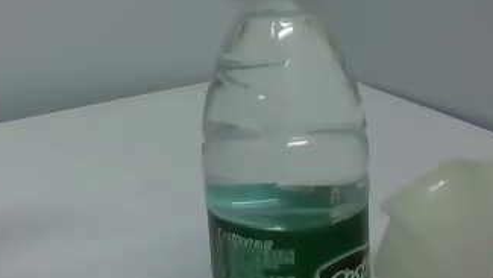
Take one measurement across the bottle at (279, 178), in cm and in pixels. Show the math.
Real size ≈ 5.7 cm
Opposite edges: (205, 180), (368, 176)
Size in the image = √((368 - 205)² + (180 - 176)²) = 163 px
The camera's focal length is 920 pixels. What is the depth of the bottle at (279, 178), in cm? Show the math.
Depth = focal length × real size / size in the image = 920 × 5.7 / 163 = 32.2 cm
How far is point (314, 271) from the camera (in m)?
0.316
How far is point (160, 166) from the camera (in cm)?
61.4
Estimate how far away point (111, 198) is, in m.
0.568
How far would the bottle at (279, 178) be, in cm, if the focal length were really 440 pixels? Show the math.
Depth = focal length × real size / size in the image = 440 × 5.7 / 163 = 15.4 cm
